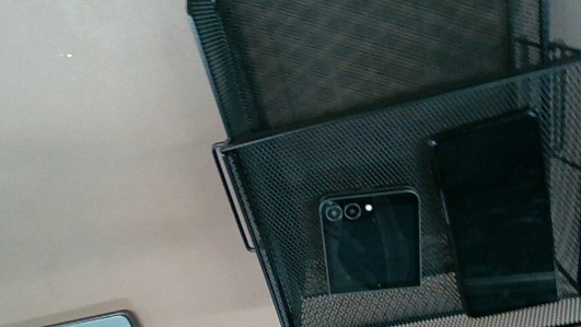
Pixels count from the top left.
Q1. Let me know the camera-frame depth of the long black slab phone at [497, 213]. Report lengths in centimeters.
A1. 30.0cm

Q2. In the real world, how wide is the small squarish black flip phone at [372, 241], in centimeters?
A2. 6.9cm

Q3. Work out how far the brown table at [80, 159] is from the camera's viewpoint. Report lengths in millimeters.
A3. 451mm

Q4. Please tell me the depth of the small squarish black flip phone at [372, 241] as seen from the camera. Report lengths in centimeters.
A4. 31.3cm

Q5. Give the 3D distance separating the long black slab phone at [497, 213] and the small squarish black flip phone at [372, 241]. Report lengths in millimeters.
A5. 90mm

